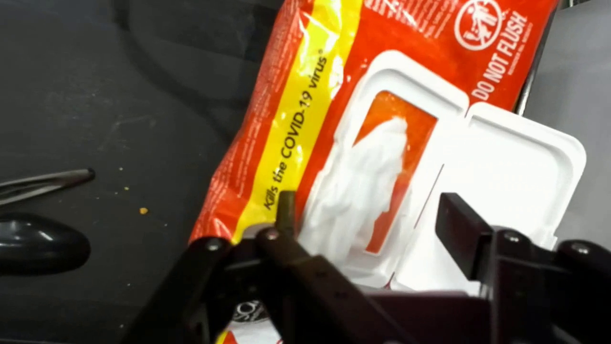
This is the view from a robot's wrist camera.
The estimated depth of the spot at (325, 273) from the camera is 0.092 metres.
The straight-line distance between the spot at (497, 111) and the crumpled white wipe located at (368, 177) is 0.074 metres.
The distance from the spot at (567, 40) to the spot at (433, 238) is 0.250 metres.
Weighing the spot at (25, 162) against the crumpled white wipe located at (368, 177) for camera distance, the nearer is the crumpled white wipe located at (368, 177).
Measured from the camera, the spot at (433, 238) is 0.179 metres away.
